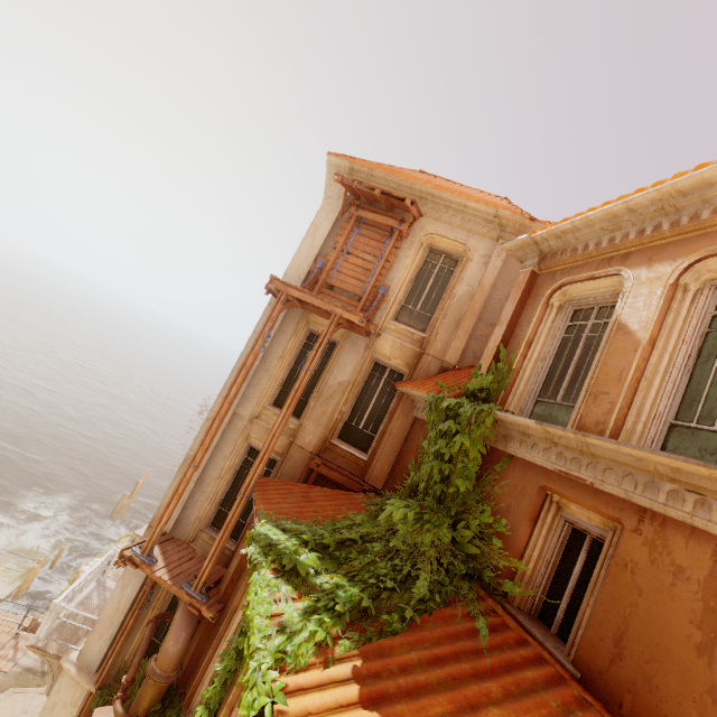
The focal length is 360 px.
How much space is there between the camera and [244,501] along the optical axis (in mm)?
8461

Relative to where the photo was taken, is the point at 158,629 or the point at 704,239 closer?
the point at 704,239

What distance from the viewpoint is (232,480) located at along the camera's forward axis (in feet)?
34.5

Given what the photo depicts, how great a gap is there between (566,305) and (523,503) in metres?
3.90

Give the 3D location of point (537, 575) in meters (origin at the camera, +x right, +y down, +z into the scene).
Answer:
(2.57, 3.12, 5.16)

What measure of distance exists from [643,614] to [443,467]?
347 cm

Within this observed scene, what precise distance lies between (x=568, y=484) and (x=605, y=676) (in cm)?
208

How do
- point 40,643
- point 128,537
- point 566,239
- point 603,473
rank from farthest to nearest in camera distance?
point 128,537
point 40,643
point 566,239
point 603,473

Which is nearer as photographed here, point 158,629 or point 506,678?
point 506,678

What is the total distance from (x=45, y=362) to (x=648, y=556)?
332 ft

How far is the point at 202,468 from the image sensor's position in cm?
1019

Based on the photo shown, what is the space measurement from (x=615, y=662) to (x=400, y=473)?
5.51m

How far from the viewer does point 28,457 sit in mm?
39906

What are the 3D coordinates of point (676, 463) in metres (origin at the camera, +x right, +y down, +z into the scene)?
(3.23, 1.06, 3.64)

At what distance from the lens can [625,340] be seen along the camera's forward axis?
5258 millimetres

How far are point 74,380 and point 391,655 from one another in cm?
9220

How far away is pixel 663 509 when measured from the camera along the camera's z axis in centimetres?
392

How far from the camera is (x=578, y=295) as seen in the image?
6.76 metres

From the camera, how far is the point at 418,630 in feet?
14.9

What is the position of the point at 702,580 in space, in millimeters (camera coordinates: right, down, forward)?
(3346, 2160, 3482)

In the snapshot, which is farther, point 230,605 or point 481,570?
point 230,605

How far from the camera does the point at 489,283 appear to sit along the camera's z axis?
1002cm

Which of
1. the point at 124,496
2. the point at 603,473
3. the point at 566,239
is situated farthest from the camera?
the point at 124,496
